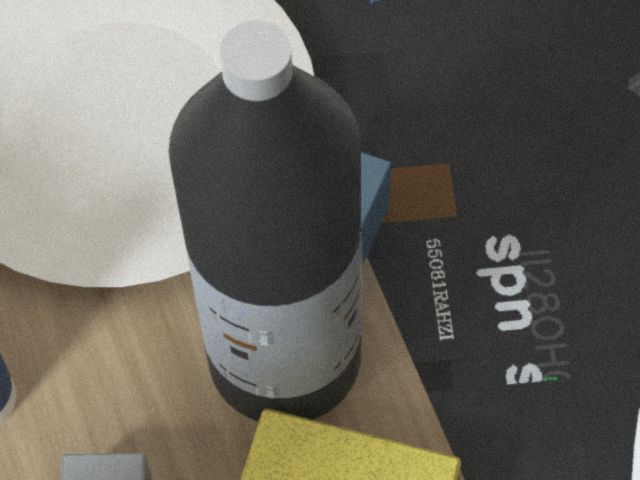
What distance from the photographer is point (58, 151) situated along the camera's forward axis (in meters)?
1.078

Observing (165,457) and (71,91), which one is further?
(71,91)

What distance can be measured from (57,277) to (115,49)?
168mm

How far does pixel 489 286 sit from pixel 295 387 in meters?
0.150

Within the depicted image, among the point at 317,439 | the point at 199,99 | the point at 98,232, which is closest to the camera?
the point at 199,99

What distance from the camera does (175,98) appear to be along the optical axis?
43.06 inches

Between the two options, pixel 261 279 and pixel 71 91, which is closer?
pixel 261 279

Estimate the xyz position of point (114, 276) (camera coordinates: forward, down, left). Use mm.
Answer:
(1024, 21, 119)

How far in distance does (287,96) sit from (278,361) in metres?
0.203

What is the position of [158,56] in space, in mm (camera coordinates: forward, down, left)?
(1108, -115, 101)

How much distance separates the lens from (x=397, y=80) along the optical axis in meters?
1.102

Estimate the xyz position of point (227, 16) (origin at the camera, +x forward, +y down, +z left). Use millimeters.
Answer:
(1112, -140, 58)

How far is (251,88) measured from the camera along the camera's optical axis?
0.740m

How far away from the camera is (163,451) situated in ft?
3.250

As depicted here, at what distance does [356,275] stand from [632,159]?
255 millimetres

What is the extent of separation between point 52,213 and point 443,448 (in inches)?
10.70

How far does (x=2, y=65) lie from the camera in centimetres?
110.3

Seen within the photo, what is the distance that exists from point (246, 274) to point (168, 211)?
23.3cm

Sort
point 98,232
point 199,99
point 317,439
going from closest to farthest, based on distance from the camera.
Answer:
point 199,99, point 317,439, point 98,232

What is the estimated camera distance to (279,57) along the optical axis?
2.425 feet

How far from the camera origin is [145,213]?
1.057m

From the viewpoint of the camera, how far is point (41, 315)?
1.031 meters
